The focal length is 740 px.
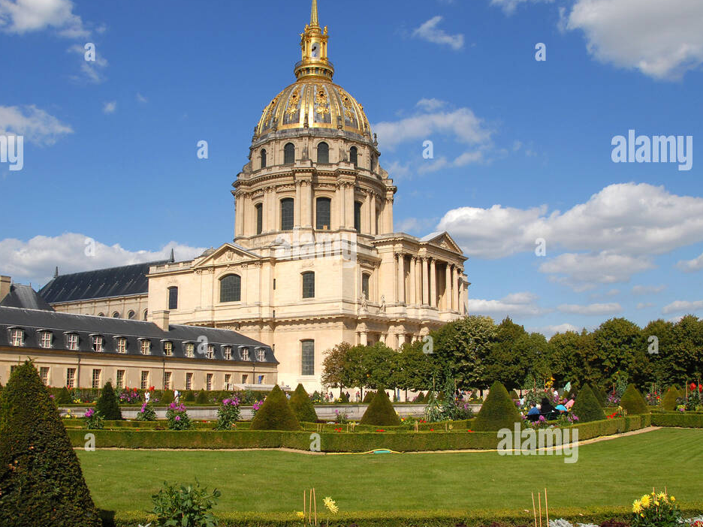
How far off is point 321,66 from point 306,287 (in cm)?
2649

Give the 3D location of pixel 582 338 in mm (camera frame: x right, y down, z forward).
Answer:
(17561, 5764, 56902)

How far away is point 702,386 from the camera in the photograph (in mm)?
57534

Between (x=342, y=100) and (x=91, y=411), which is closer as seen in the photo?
(x=91, y=411)

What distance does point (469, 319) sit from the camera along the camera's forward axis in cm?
5165

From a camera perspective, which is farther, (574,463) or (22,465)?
(574,463)

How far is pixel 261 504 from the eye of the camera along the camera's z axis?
1250cm

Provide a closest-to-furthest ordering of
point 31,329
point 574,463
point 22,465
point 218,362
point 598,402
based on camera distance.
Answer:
1. point 22,465
2. point 574,463
3. point 598,402
4. point 31,329
5. point 218,362

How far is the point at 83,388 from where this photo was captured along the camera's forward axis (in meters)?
44.9

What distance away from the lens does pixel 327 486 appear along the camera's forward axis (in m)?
14.8

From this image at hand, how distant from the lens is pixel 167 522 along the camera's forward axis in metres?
8.81

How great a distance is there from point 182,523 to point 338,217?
63.8 m

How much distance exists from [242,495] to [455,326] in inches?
1536

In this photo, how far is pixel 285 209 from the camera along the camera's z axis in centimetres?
7368

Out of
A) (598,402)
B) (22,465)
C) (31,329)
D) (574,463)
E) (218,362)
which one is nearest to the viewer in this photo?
(22,465)

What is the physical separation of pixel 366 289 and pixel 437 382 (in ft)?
72.1

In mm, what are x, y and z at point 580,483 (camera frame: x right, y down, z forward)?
(4888, 4705, 15853)

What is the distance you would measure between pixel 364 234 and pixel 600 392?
115 ft

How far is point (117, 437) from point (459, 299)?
57.1 m

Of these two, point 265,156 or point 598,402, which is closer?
point 598,402

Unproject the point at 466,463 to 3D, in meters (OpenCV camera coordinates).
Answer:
(3.05, 5.34, 19.68)

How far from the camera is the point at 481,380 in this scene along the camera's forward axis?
50068 mm

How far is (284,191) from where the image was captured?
73.0 metres
